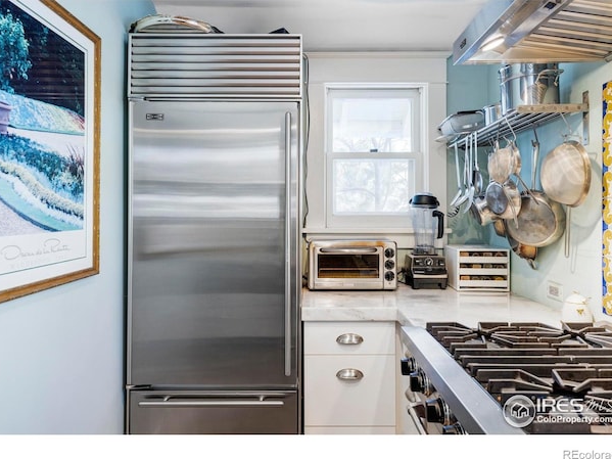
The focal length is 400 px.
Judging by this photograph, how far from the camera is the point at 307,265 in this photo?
7.94 ft

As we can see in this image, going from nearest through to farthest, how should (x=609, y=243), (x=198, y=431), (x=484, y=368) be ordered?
(x=484, y=368) < (x=609, y=243) < (x=198, y=431)

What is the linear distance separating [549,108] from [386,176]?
1.14 m

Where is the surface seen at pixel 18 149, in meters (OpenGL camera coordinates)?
(-0.78, 0.22, -1.09)

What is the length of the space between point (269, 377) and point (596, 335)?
1276mm

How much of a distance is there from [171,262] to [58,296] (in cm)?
57

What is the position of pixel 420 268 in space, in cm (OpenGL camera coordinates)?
(65, -22, -229)

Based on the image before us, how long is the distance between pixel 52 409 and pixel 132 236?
2.50 feet

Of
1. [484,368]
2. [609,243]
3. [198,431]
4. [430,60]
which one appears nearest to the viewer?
[484,368]

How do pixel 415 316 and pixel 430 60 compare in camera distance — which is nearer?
pixel 415 316

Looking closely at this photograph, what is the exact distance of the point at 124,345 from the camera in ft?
6.08

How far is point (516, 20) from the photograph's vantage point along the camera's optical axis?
3.77 feet

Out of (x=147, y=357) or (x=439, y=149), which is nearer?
(x=147, y=357)

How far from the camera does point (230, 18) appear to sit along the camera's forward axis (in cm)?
212

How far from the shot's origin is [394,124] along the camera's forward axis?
8.52 ft

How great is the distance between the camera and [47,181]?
1.21 metres

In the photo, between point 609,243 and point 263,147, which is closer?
point 609,243

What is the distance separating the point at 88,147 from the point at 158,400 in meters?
1.15

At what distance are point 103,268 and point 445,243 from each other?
6.25 feet

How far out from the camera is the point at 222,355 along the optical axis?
1850 mm

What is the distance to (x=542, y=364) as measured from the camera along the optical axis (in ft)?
3.16

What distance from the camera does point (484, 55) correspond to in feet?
4.61

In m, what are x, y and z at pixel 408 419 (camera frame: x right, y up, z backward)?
(0.39, -0.72, -1.53)
